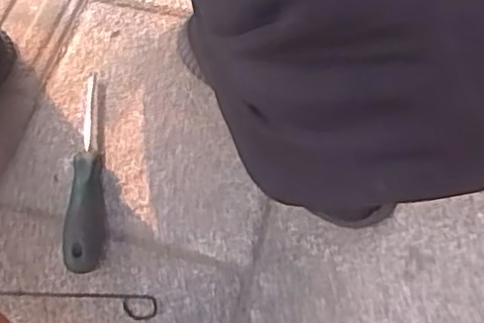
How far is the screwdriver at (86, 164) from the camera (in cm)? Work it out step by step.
Edges: (89, 77), (89, 272)
Actual size parallel to the image plane: about 18.1 cm
Size in pixels = 272 - 77 = 195 px
Focal length: about 640 px
Distance = focal length * actual size / size in pixels = 640 * 18.1 / 195 = 59.4 cm
